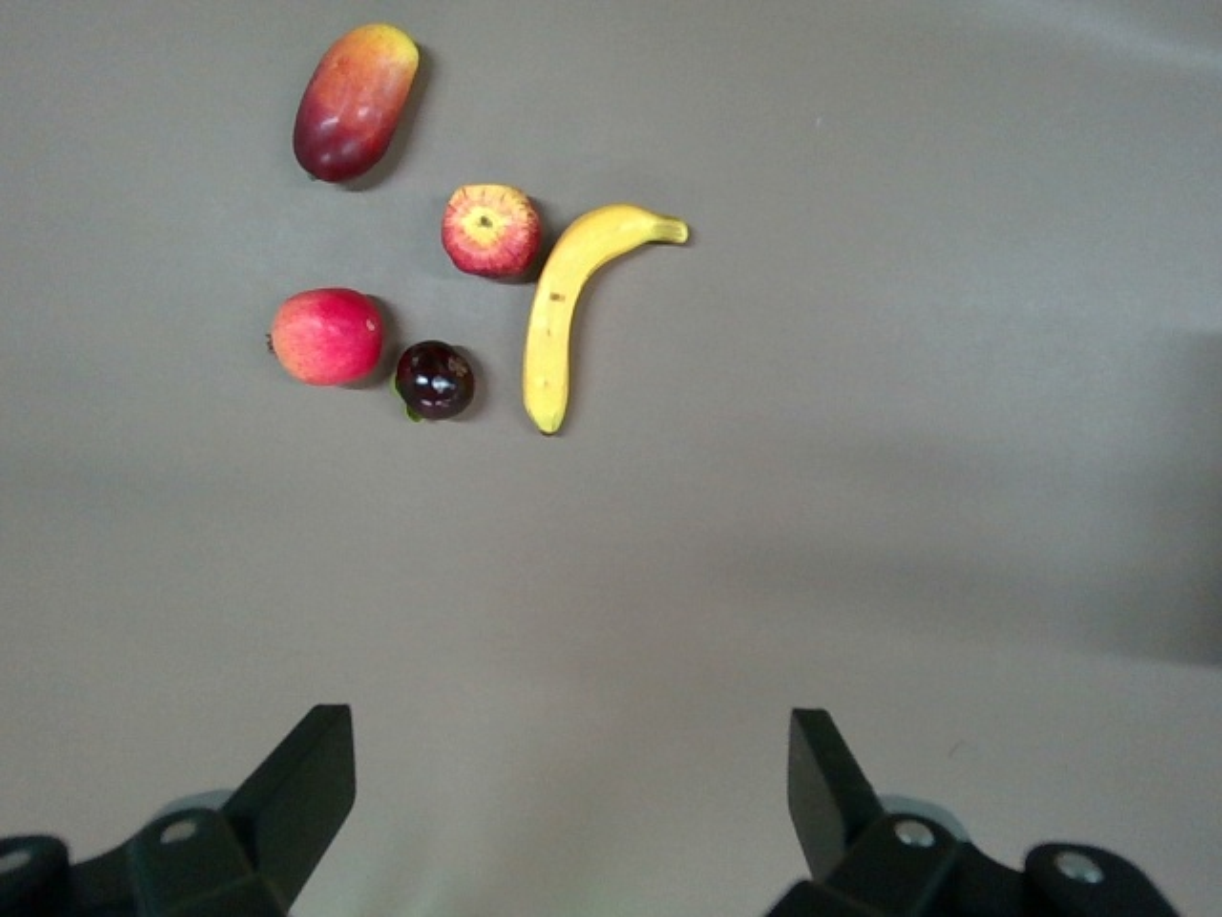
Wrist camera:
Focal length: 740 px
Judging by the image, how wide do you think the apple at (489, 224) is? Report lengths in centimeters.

About 6.7 cm

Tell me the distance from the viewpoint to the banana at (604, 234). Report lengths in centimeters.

About 54.4 cm

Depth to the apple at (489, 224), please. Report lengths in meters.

About 0.520 m

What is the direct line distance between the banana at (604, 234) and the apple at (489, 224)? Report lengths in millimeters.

About 84 mm

